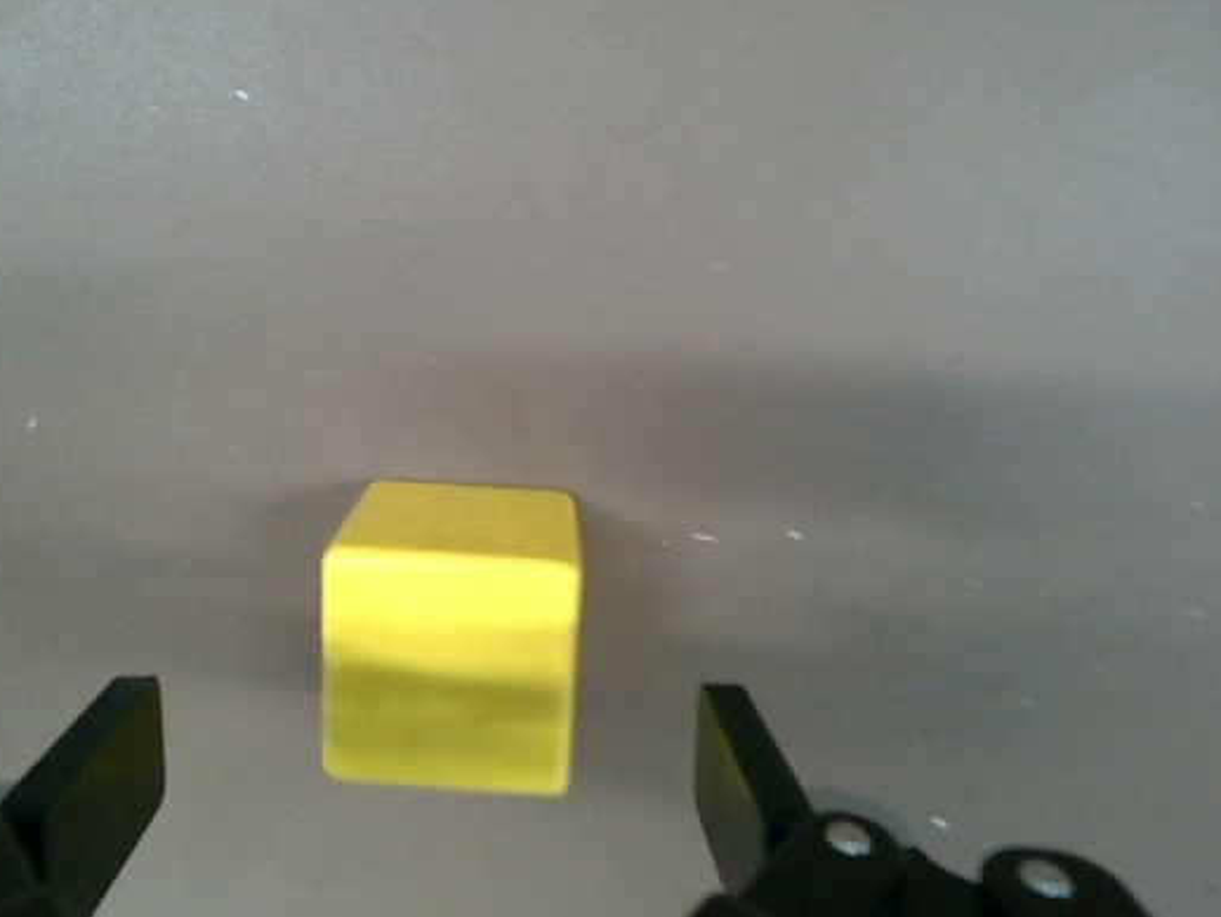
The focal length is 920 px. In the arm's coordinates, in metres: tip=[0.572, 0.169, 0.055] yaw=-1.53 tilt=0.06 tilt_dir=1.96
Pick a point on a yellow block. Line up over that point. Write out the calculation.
Yellow block: at (453, 581)
Spot straight below the gripper: (446, 672)
Error right in the image: about 0.002 m
Error up in the image: about 0.019 m
Image right, in the arm's axes = (cos(yaw), sin(yaw)) = (cos(-1.53), sin(-1.53)) = (0.041, -0.999)
Image up, in the arm's axes = (-sin(yaw), cos(yaw)) = (0.999, 0.041)
Move = error right * image right + error up * image up = 0.002 * (0.041, -0.999) + 0.019 * (0.999, 0.041) = (0.019, -0.001) m
Goal = tip + move = (0.572, 0.169) + (0.019, -0.001) = (0.591, 0.168) m
Length of the move = sqrt(0.019^2 + (-0.001)^2) = 0.019 m
Lined up to begin with (within 0.02 m)? 0.019 < 0.02, so yes
